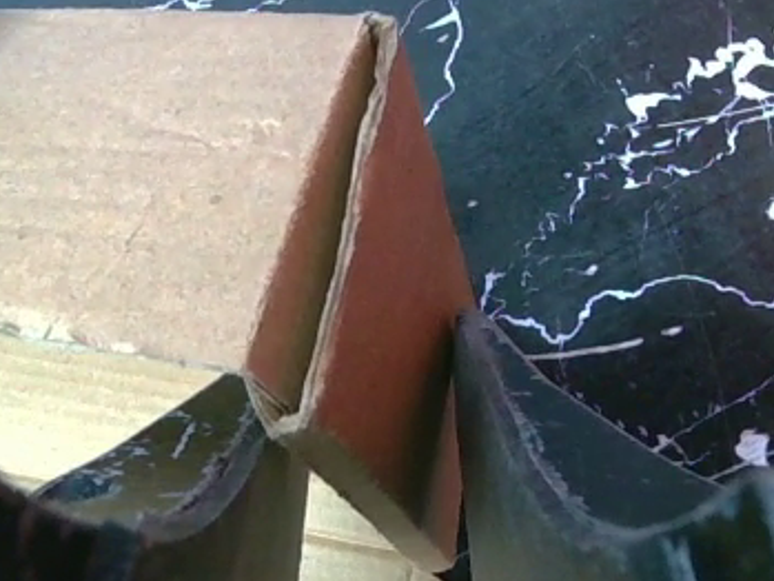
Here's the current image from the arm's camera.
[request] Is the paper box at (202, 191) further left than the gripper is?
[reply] yes
